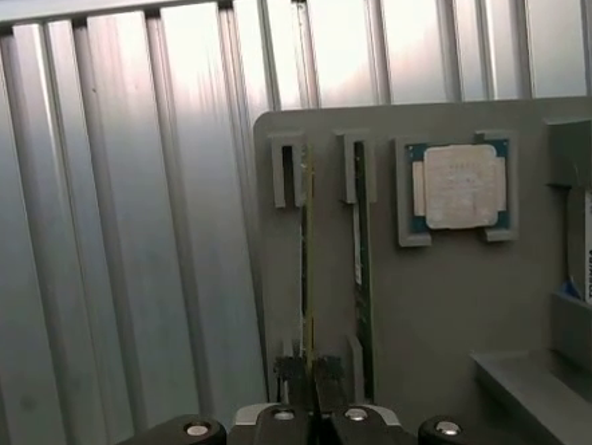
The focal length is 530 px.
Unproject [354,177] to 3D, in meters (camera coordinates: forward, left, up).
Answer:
(0.266, -0.029, 0.023)

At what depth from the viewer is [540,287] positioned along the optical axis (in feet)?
0.972

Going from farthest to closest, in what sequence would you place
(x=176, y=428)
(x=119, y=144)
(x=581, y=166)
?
(x=119, y=144) → (x=581, y=166) → (x=176, y=428)

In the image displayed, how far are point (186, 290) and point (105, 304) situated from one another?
0.155ft

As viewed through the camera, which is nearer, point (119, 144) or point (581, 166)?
point (581, 166)

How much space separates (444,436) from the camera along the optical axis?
99 mm

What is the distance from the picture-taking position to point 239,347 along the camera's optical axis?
0.302 m

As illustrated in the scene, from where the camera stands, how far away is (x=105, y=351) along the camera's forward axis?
300 millimetres

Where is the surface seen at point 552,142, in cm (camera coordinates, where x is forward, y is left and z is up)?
(28.3, -13.7, 4.3)

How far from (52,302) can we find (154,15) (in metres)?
0.170

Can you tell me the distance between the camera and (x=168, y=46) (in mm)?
283

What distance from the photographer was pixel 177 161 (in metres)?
0.291

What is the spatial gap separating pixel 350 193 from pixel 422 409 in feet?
0.437

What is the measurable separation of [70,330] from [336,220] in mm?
163

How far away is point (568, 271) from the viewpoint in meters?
0.295

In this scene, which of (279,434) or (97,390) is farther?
(97,390)

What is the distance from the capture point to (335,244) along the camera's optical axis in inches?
11.32
